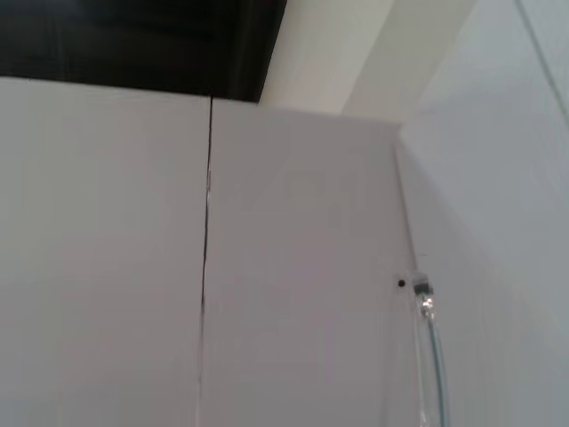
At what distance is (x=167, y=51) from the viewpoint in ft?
6.89

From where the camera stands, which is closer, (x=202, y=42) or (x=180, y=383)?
(x=180, y=383)

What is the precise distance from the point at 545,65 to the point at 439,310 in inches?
13.32

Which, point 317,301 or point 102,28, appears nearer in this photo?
point 317,301

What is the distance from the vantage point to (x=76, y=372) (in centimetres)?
59.8

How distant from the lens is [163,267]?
0.68m

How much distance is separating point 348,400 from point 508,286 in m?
0.23

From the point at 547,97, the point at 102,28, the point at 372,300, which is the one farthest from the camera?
the point at 102,28

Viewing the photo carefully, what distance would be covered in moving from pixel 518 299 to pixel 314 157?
35.5 cm

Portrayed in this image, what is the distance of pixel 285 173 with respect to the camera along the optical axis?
782 mm

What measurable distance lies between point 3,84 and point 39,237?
253 mm

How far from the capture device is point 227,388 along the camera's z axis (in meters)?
0.62

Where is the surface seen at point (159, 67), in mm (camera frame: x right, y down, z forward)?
(-517, -583, 2140)

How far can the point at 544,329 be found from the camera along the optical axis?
544 mm

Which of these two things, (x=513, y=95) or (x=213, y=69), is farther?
(x=213, y=69)

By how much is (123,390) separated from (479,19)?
606 millimetres

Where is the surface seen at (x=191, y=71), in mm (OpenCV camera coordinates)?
(-397, -575, 2171)

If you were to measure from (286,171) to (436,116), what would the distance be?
22.5cm

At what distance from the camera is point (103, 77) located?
214.2cm

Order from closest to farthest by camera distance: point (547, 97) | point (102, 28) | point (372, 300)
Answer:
point (547, 97) → point (372, 300) → point (102, 28)

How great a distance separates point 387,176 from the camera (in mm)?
819

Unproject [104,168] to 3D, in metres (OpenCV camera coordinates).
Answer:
(-0.252, -0.063, 0.734)

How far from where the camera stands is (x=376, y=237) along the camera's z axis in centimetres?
76.3
